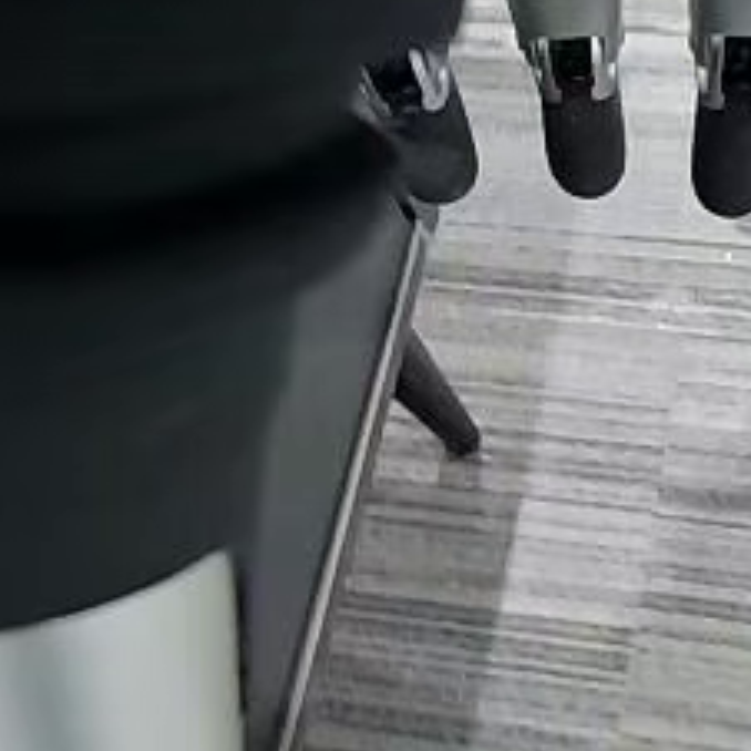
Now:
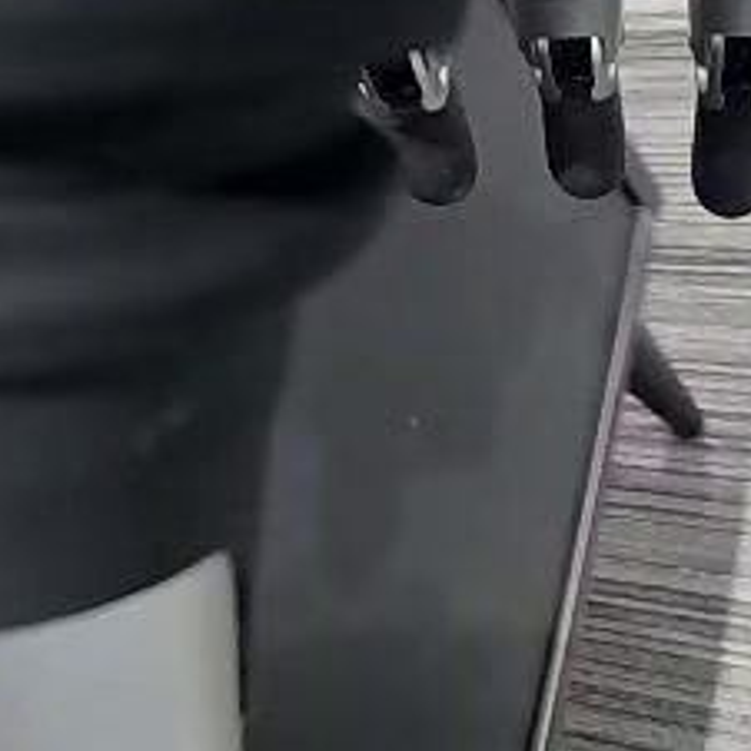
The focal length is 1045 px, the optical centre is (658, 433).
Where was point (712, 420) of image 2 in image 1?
[489, 437]
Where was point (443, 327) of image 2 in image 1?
hidden
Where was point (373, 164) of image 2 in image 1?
on the gripper
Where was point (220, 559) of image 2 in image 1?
on the gripper
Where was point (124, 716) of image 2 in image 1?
on the gripper
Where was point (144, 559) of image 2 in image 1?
on the gripper
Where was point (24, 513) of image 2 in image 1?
on the gripper
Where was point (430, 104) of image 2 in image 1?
on the gripper
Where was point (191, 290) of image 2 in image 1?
on the gripper
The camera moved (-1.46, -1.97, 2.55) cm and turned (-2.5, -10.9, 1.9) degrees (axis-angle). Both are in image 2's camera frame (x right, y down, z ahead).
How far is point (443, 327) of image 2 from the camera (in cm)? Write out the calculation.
In image 1: hidden, so can't triangulate
Depth by eye ≈ 31.7 cm
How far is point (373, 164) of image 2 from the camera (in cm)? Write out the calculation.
In image 1: it moves with the camera, so can't triangulate
Depth by eye ≈ 7.3 cm
